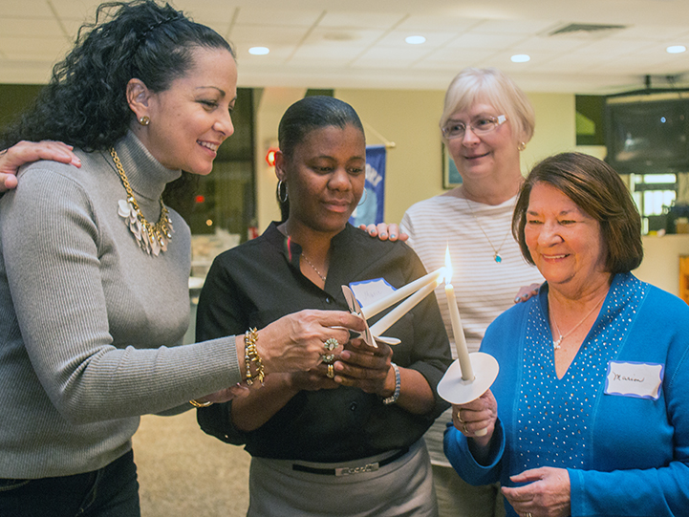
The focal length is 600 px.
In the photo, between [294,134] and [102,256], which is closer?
[102,256]

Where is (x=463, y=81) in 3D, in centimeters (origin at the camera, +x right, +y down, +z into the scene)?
(40, -59, 199)

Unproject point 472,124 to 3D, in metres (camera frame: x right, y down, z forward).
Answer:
(0.42, -0.44, 1.98)

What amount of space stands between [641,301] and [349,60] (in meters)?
6.74

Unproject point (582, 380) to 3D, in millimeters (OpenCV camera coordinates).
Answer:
(543, 279, 1370)

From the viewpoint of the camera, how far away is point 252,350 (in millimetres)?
1079

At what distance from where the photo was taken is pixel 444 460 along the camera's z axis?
1.79 meters

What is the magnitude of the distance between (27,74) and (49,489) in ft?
23.7

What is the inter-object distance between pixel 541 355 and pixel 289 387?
62cm

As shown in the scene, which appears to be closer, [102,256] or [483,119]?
[102,256]

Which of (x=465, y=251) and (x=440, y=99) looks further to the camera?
(x=440, y=99)

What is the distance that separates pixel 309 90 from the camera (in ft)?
28.1

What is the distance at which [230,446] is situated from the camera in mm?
4795

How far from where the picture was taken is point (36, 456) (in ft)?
4.03

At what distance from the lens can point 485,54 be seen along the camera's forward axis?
7362 millimetres

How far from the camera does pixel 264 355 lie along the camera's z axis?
1.08 metres

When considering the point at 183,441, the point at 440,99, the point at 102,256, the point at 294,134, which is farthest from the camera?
the point at 440,99

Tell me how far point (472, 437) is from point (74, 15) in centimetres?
558

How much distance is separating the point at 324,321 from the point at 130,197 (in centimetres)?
60

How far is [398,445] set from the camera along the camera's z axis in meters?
1.46

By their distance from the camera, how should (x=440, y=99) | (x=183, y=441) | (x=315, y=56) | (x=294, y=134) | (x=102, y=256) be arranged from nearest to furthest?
(x=102, y=256) → (x=294, y=134) → (x=183, y=441) → (x=315, y=56) → (x=440, y=99)

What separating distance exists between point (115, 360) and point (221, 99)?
64cm

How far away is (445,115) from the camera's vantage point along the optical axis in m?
2.05
